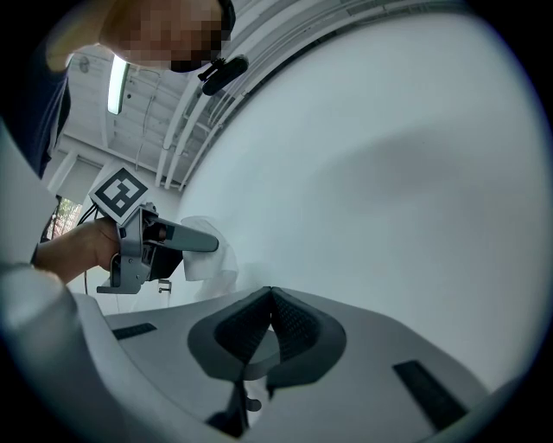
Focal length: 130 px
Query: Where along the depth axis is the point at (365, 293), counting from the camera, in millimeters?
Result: 117mm
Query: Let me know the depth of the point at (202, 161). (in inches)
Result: 51.0in
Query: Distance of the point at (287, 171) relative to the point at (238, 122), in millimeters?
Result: 859mm
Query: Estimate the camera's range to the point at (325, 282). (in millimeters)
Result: 152mm
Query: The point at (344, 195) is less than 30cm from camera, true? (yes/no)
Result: yes
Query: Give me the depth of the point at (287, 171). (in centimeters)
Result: 26.1cm
